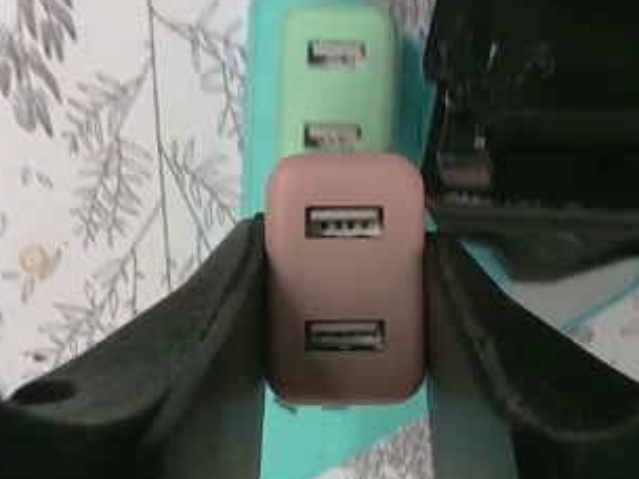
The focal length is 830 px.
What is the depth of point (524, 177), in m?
0.152
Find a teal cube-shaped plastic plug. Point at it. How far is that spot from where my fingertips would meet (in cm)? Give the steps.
Where the fingertips would meet: at (349, 244), depth ≈ 14.9 cm
Teal cube-shaped plastic plug: at (339, 47), depth ≈ 18.2 cm
Ahead = object depth - fingertip depth = 18.2 - 14.9 = 3.3 cm
Right of the fingertips ≈ -0.3 cm
Down from the fingertips ≈ -3.9 cm
Distance = √(ahead² + right² + down²) = √(3.3² + (-0.3)² + (-3.9)²) = 5.1 cm
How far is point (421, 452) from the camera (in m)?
0.281
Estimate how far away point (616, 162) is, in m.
0.148
